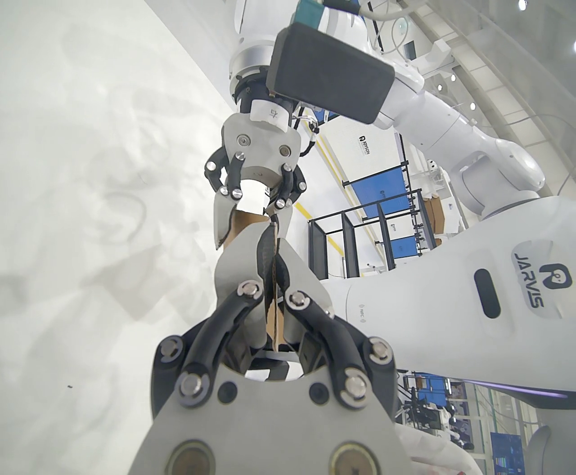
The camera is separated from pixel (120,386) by 23.0 cm.
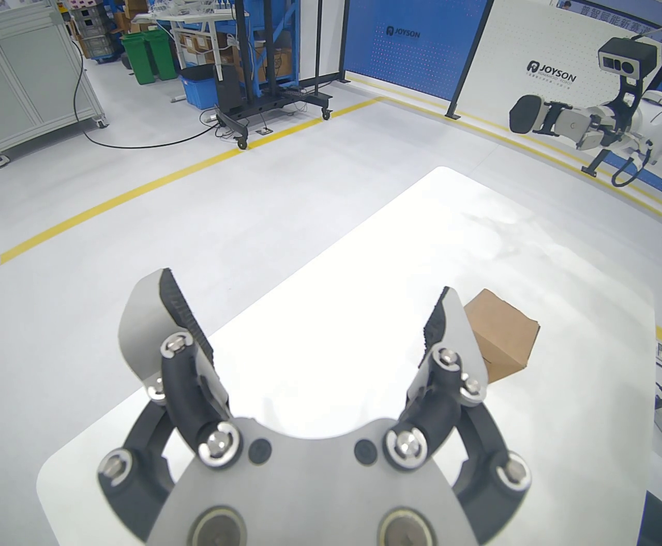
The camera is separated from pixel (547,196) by 179.1 cm.
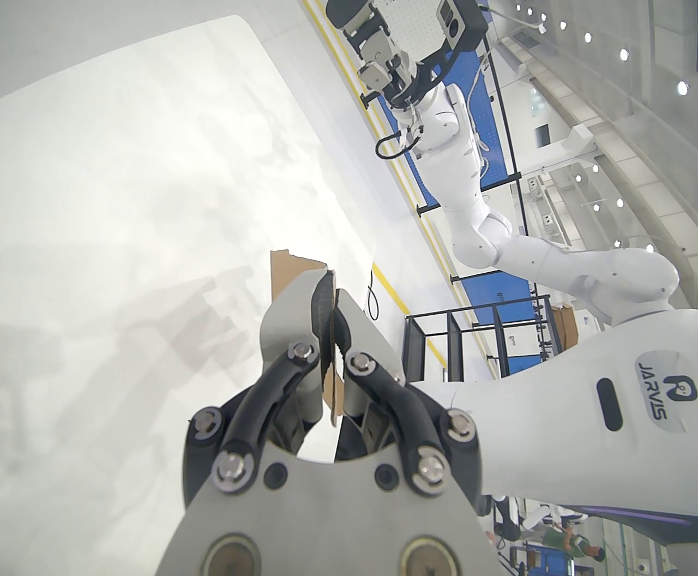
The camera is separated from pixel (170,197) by 29.7 cm.
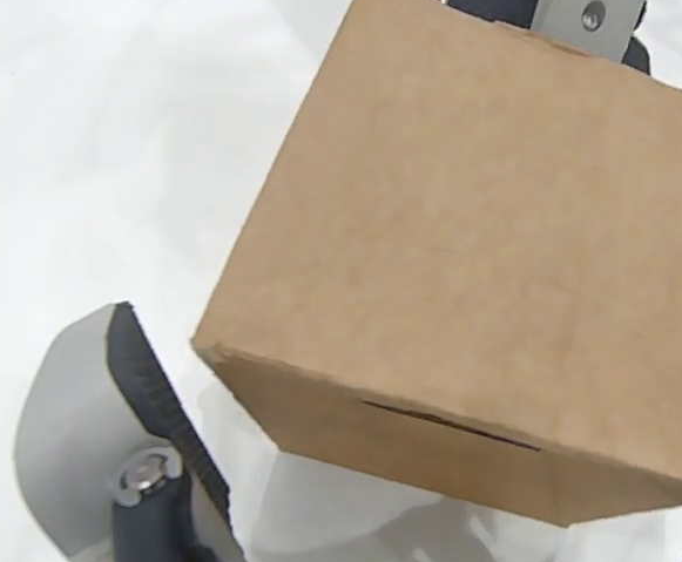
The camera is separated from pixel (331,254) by 7.8 cm.
